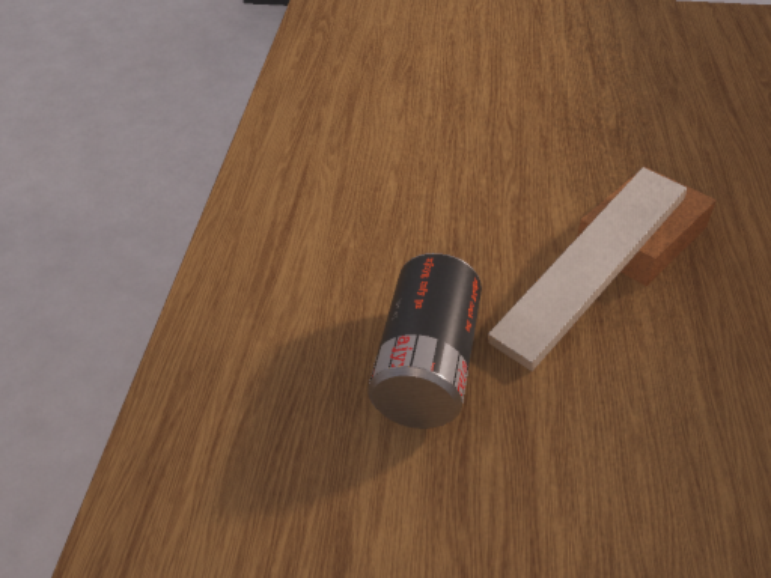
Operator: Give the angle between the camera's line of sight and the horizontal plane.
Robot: roughly 45°
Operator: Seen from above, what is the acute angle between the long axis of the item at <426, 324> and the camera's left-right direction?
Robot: roughly 78°
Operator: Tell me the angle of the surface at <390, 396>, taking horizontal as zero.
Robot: roughly 90°
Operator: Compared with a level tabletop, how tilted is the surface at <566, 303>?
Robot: roughly 13°
